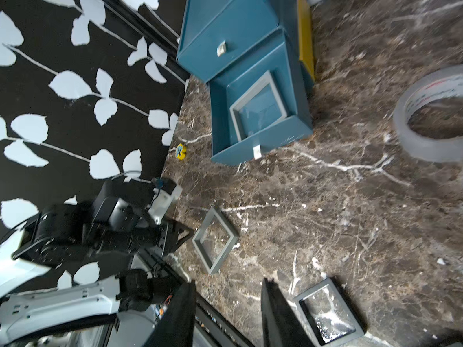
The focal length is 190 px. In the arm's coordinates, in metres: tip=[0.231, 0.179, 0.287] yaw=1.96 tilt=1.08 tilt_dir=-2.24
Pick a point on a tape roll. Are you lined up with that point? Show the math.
Tape roll: pixel (449, 84)
Where the gripper would land if lowered straight down: (356, 278)
Error right in the image ≈ 0.157 m
Error up in the image ≈ 0.212 m
Image right, in the arm's axes = (cos(yaw), sin(yaw)) = (cos(1.96), sin(1.96)) = (-0.379, 0.925)
Image up, in the arm's axes = (-sin(yaw), cos(yaw)) = (-0.925, -0.379)
Move = error right × image right + error up × image up = 0.157 × (-0.379, 0.925) + 0.212 × (-0.925, -0.379) = (-0.256, 0.065) m
Goal = tip + move = (0.231, 0.179) + (-0.256, 0.065) = (-0.025, 0.244) m
Length of the move = √((-0.256)² + 0.065²) = 0.264 m
Lined up (within 0.02 m)? 0.264 ≥ 0.02, so no
